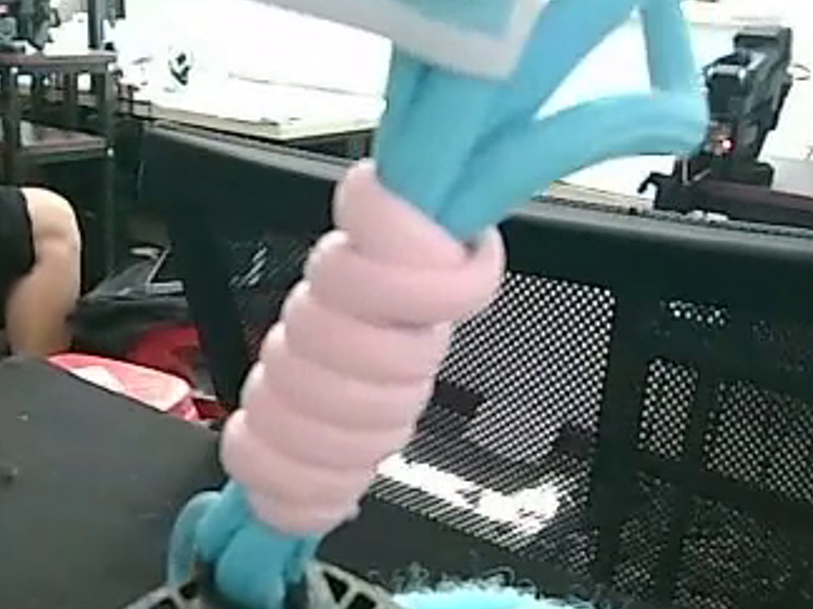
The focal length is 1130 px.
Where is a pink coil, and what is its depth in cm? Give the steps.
Location: (340, 382)
Edge pixels: (265, 520), (428, 218)
Apparent size = √((428 − 265)² + (520 − 218)²) = 343 px
True size ≈ 3.7 cm
Depth = focal length × true size / apparent size = 1130 × 3.7 / 343 = 12.2 cm
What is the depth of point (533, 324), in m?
0.538
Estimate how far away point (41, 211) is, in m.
1.866
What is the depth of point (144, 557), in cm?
53.8
